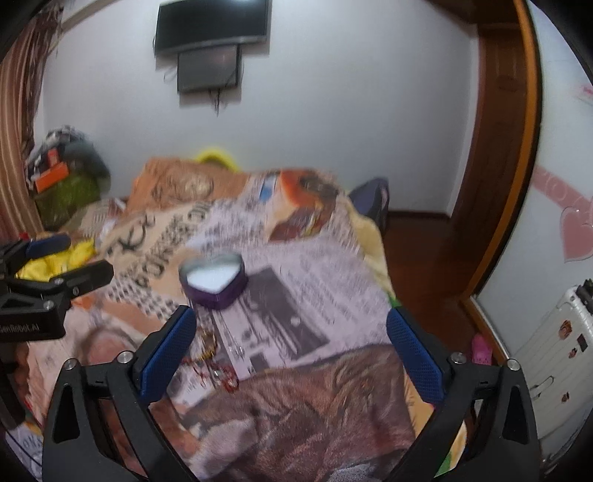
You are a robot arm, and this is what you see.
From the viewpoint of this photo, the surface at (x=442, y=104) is 1.241 m away.
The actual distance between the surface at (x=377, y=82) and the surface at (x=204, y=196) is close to 1.385 m.
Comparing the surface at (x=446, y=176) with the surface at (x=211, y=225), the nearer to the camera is the surface at (x=211, y=225).
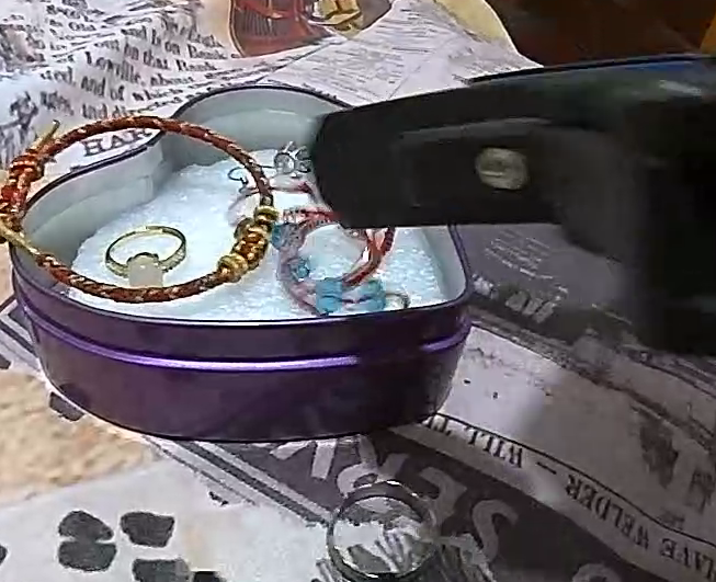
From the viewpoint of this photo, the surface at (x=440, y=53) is 0.288 m away.
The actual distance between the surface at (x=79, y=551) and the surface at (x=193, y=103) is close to 0.120 m.
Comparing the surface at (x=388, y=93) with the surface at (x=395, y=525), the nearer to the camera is the surface at (x=395, y=525).
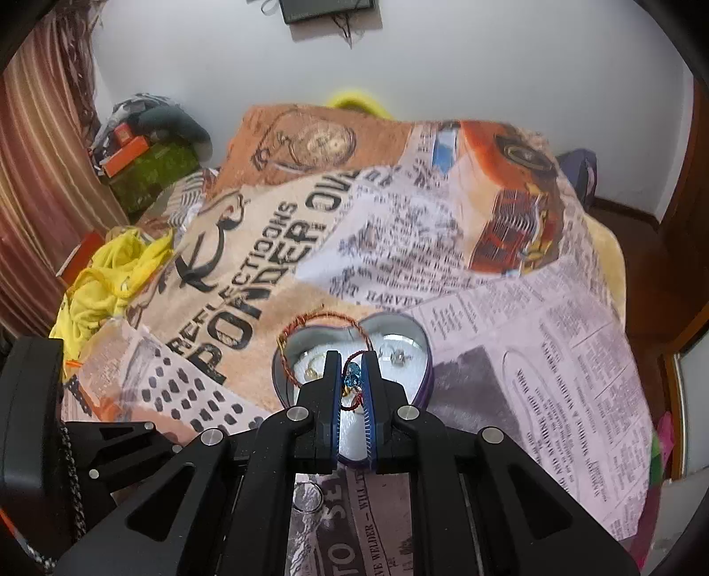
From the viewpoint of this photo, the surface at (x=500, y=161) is 0.417 m away.
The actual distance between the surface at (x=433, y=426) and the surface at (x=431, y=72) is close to 1.328 m.
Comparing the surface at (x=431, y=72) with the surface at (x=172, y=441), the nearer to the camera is the surface at (x=172, y=441).
